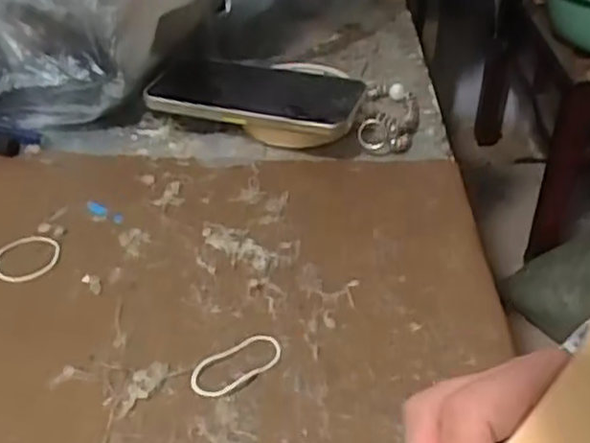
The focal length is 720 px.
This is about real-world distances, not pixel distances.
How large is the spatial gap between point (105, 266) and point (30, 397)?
3.96 inches

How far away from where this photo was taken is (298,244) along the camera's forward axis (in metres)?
0.455

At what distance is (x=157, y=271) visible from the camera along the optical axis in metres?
0.440

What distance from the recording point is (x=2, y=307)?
1.365 feet

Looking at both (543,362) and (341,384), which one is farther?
(341,384)

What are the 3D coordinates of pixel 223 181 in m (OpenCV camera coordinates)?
(-0.050, -0.028, 0.505)

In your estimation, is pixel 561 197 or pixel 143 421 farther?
pixel 561 197

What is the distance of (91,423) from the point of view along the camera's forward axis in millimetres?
350

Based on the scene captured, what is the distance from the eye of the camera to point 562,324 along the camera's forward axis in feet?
3.881

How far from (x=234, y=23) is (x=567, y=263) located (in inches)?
36.00

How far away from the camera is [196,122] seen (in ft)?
1.811

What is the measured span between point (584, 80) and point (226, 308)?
2.914 feet

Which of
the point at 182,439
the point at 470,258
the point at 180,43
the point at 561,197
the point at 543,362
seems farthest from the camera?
the point at 561,197

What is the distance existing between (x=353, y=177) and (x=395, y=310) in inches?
5.21

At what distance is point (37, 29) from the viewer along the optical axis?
0.526 m

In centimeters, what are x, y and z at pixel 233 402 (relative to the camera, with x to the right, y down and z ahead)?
(-3.0, 8.9, 35.8)

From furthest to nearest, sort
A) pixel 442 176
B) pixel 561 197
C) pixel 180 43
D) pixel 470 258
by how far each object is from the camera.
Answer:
pixel 561 197
pixel 180 43
pixel 442 176
pixel 470 258

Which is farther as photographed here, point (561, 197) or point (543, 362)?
point (561, 197)

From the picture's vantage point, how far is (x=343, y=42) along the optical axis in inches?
26.45

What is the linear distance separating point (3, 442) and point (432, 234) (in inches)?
10.56

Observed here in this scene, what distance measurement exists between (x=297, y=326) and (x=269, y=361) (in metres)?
0.029

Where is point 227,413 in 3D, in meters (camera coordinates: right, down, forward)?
(-0.033, 0.094, 0.353)

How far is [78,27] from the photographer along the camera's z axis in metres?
0.520
